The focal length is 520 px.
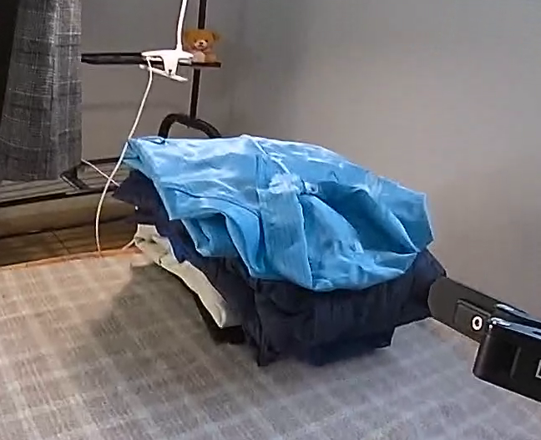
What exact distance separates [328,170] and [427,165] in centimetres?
71.1

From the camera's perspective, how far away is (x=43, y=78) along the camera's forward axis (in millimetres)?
869

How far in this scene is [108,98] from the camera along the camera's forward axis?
1.63 metres

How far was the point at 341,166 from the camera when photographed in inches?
27.71

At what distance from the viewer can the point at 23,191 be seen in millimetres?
1125

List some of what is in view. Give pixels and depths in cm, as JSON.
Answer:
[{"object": "light blue garment", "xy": [281, 216], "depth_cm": 49.9}]

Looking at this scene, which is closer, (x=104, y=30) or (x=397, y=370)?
(x=397, y=370)

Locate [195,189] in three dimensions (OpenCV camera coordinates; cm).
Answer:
(-7.5, -3.1, 51.7)

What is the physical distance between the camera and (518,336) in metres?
0.15

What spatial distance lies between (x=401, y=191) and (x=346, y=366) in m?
0.23

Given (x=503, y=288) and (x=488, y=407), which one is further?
(x=503, y=288)

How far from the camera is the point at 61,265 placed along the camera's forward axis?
641mm

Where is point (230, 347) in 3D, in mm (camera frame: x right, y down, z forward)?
(-41, 135, 533)

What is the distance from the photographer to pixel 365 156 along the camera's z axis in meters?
1.45

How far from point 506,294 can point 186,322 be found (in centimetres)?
88.3

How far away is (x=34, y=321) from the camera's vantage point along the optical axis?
508 mm

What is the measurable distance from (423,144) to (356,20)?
40.7cm

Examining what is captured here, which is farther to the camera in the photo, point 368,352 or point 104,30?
point 104,30
